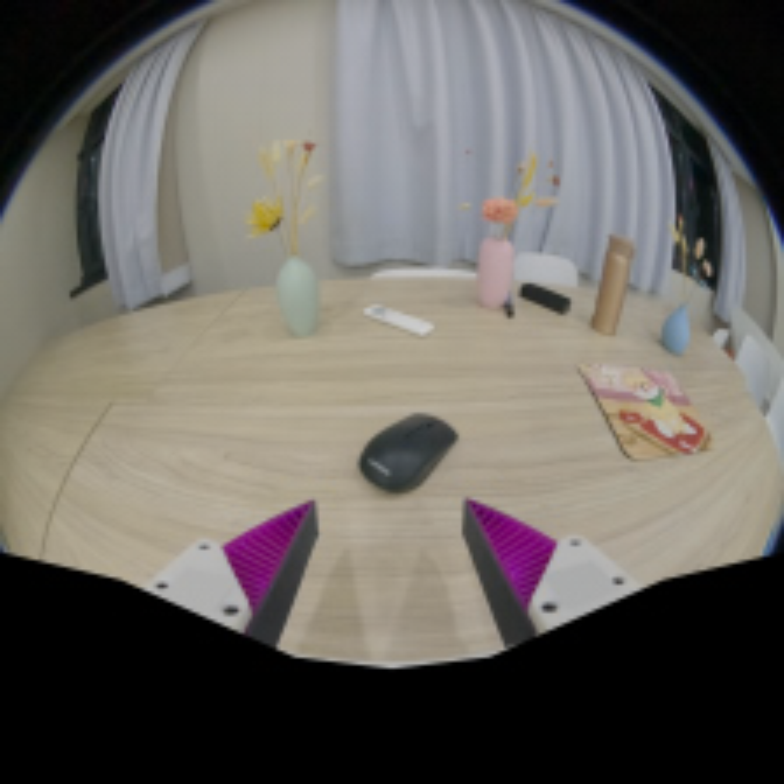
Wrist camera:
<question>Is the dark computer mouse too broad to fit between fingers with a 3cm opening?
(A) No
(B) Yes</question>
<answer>(B)</answer>
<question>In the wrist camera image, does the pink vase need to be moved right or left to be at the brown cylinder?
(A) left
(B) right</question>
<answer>(B)</answer>
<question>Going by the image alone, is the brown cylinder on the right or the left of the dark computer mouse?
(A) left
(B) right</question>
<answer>(B)</answer>
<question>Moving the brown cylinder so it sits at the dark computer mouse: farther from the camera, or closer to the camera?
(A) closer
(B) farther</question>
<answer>(A)</answer>
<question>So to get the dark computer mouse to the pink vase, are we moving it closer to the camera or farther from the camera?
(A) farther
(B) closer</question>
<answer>(A)</answer>
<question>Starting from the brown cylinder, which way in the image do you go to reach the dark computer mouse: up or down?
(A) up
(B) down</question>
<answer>(B)</answer>
